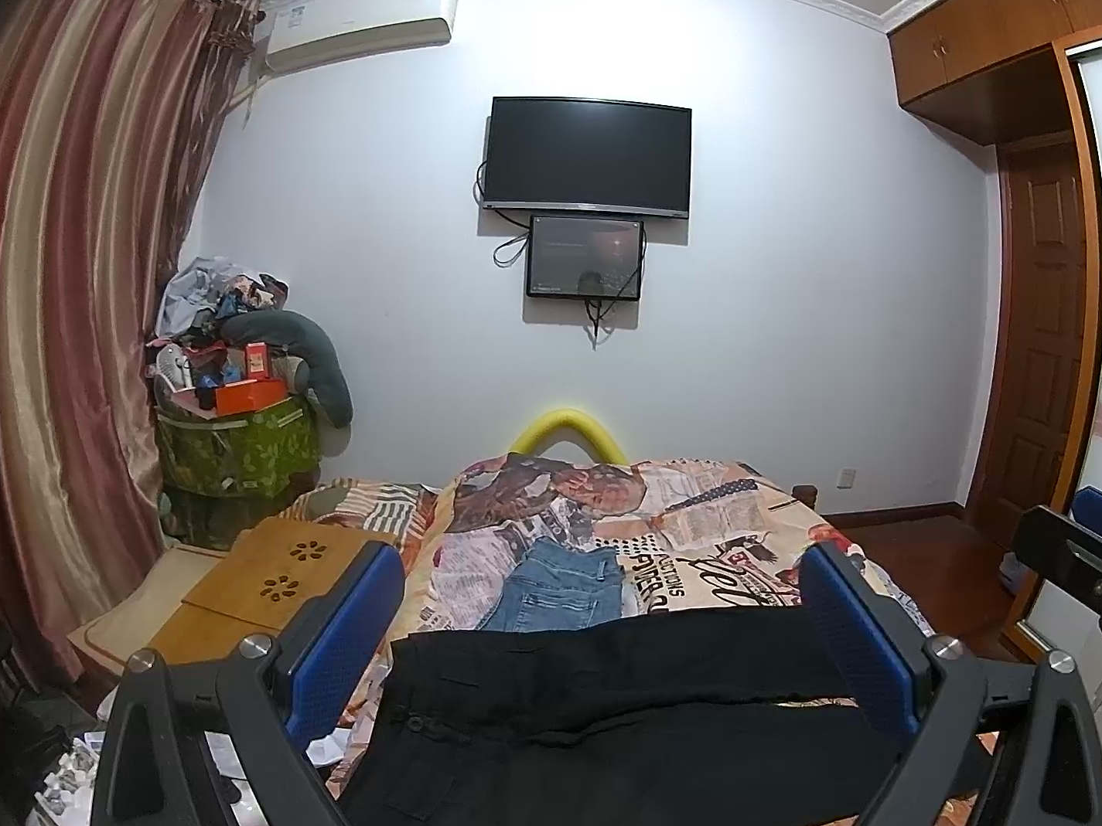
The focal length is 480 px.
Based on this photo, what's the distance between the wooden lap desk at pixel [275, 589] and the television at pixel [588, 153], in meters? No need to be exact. 1.56 m.
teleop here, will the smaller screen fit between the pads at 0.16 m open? No.
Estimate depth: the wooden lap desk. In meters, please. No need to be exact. 0.64 m.
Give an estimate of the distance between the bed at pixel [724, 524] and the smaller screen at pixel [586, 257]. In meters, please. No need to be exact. 1.05 m.
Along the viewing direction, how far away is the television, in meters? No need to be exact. 1.49 m.
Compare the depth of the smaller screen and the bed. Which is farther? The smaller screen.
